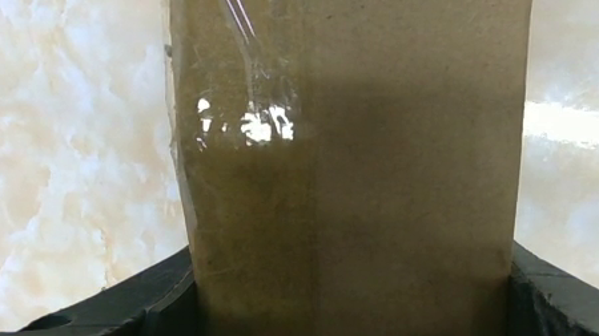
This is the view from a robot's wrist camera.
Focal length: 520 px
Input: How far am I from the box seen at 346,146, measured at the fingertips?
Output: 6.6 centimeters in a straight line.
